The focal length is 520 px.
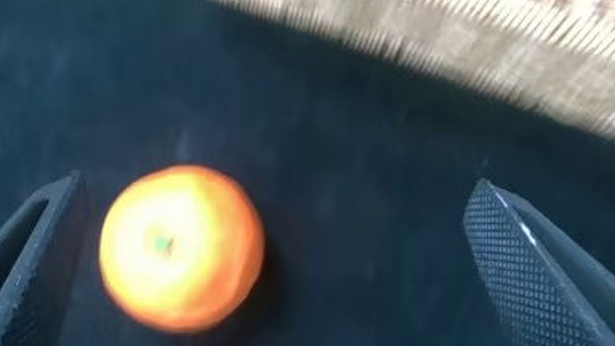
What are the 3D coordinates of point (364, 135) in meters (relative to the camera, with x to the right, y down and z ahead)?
(0.027, -0.018, 0.271)

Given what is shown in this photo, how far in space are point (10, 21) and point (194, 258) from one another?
206 millimetres

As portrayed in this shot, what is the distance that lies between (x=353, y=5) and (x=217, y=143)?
95 millimetres

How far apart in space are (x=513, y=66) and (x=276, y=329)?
0.525ft

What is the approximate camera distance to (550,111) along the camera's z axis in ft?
0.864

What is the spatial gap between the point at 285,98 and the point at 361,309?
11.5 centimetres

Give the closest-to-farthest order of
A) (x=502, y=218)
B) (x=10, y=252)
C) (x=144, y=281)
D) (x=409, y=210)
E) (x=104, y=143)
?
(x=10, y=252), (x=502, y=218), (x=144, y=281), (x=409, y=210), (x=104, y=143)

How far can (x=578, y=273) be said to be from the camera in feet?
0.333

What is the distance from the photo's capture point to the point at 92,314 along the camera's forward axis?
26.2 centimetres

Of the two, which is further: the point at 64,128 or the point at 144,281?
the point at 64,128

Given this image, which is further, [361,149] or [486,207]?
[361,149]

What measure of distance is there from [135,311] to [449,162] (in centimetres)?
16.4

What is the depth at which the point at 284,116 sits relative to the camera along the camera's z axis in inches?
10.90

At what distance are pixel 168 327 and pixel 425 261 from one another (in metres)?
0.124

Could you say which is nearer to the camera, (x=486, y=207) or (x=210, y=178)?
(x=486, y=207)

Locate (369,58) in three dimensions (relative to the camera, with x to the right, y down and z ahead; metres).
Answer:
(0.030, -0.058, 0.279)

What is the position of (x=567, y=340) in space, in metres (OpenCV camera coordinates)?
(0.044, 0.029, 0.093)

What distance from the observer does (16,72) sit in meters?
0.296

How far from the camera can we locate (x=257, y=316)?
256mm

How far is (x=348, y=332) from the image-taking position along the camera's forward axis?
0.820ft

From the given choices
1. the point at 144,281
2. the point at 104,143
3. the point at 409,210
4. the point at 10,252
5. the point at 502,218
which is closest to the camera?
the point at 10,252

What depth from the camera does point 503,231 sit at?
117 mm

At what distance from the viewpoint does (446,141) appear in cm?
26.6
